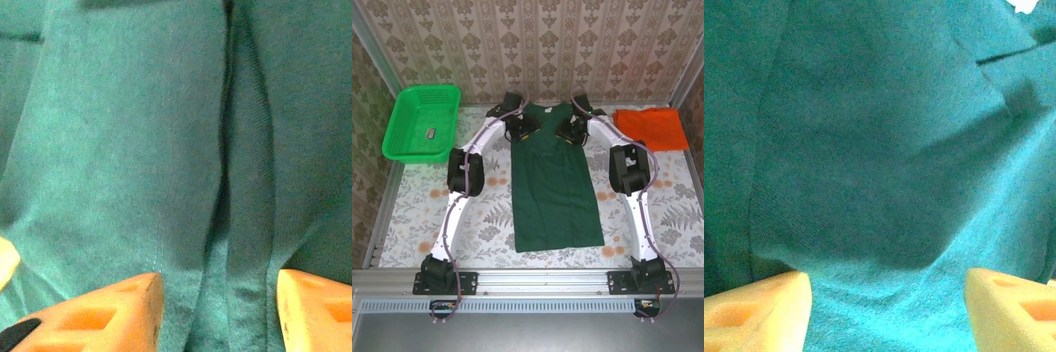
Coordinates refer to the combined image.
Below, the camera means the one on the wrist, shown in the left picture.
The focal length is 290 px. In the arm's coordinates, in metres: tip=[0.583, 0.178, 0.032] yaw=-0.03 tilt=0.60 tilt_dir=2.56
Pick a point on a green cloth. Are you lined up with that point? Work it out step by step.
Green cloth: pixel (127, 145)
Going straight down, the gripper lands at: (221, 284)
Error right in the picture ~ -0.040 m
Error up in the picture ~ 0.044 m
Picture right, in the arm's axes = (cos(yaw), sin(yaw)) = (cos(-0.03), sin(-0.03)) = (1.000, -0.030)
Picture up, in the arm's axes = (-sin(yaw), cos(yaw)) = (0.030, 1.000)
Move = error right * picture right + error up * picture up = -0.040 * (1.000, -0.030) + 0.044 * (0.030, 1.000) = (-0.039, 0.045) m
New position = tip + move = (0.583, 0.178) + (-0.039, 0.045) = (0.544, 0.223) m
Distance to move = sqrt((-0.039)**2 + 0.045**2) = 0.060 m
Lined up (within 0.02 m)? 0.060 >= 0.02, so no
